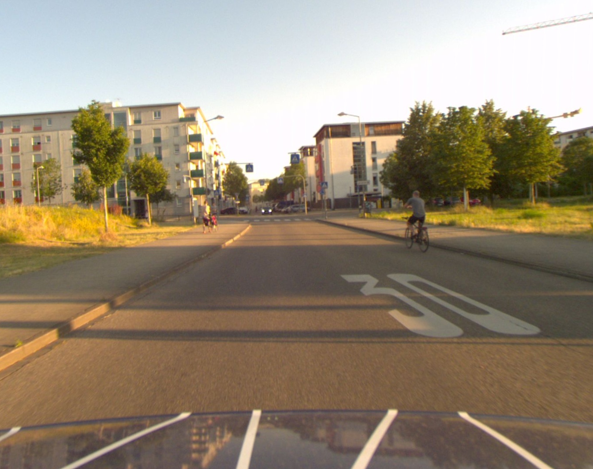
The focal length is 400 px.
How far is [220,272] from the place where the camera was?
992cm

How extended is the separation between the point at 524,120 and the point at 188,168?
149ft

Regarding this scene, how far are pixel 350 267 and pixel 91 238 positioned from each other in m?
15.3

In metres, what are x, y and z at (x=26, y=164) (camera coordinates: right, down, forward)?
(-44.32, -11.45, 60.86)

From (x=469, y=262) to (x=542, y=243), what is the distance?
12.2 ft

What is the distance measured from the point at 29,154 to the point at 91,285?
6758 centimetres

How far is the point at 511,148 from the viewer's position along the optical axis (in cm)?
3587

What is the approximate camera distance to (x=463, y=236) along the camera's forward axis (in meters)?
15.9

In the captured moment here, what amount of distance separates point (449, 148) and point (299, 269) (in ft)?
82.9

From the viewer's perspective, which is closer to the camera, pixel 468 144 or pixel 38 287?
pixel 38 287

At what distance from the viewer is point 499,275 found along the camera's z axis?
8879mm

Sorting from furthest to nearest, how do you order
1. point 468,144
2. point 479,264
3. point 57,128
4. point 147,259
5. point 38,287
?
point 57,128, point 468,144, point 147,259, point 479,264, point 38,287

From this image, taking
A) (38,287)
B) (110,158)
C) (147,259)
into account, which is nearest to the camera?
(38,287)

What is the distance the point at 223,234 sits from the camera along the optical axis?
20.7 m

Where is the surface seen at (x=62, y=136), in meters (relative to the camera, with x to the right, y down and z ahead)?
(-38.12, -15.93, 60.83)

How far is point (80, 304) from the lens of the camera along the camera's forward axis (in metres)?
6.40

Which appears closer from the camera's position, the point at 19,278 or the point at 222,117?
the point at 19,278

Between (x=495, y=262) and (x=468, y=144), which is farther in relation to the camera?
(x=468, y=144)

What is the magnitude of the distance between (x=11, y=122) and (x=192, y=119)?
3018cm

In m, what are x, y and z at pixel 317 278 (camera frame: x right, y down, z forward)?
(0.38, 0.91, 8.59)

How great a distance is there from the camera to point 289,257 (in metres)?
12.0

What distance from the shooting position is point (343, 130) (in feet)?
232

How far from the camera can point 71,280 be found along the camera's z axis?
852 centimetres
